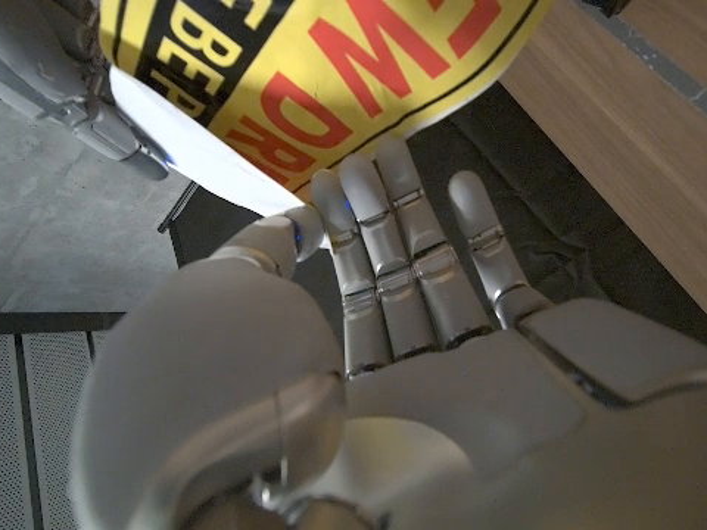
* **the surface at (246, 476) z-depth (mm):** 45
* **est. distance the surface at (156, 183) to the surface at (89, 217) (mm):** 215
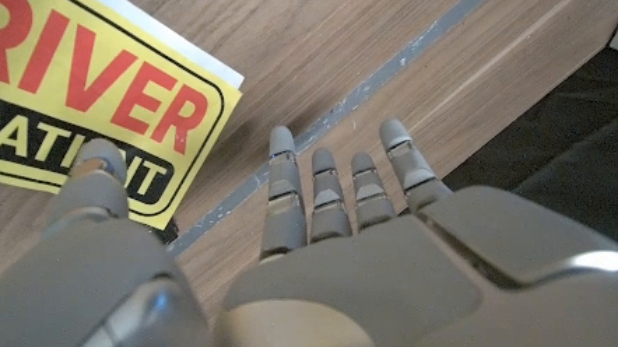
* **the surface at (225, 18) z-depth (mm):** 161
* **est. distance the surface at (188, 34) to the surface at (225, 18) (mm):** 22
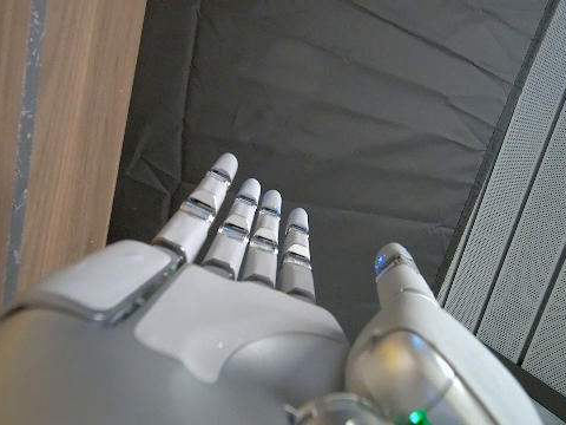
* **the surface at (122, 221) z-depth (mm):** 493
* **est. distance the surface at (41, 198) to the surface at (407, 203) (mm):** 687
